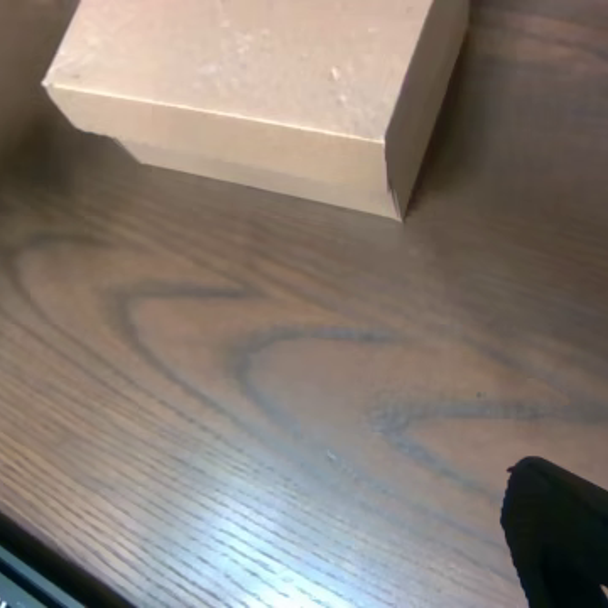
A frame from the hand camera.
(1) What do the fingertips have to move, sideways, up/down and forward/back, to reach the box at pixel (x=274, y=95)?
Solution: right 1.4 centimeters, up 5.3 centimeters, forward 19.1 centimeters
